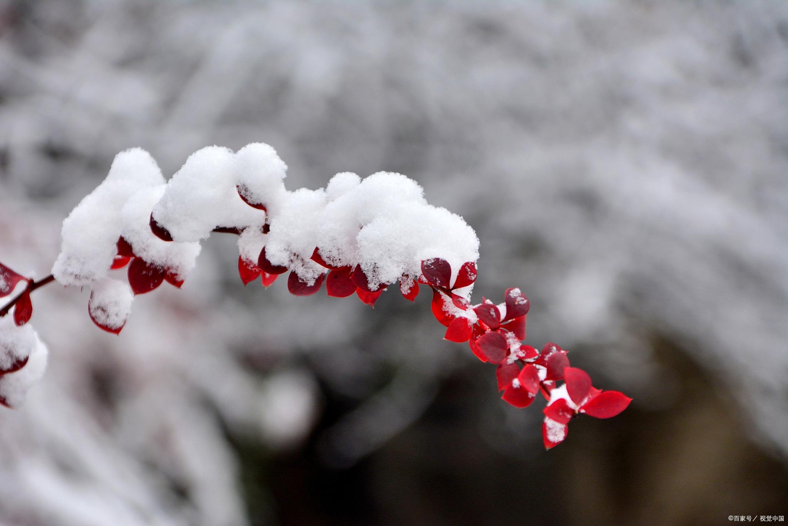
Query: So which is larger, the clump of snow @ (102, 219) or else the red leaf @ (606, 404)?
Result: clump of snow
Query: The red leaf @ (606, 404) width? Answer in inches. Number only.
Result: 0.3
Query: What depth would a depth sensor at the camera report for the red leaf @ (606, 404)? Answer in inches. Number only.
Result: 6.4
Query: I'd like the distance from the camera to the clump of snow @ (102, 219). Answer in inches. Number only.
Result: 7.3
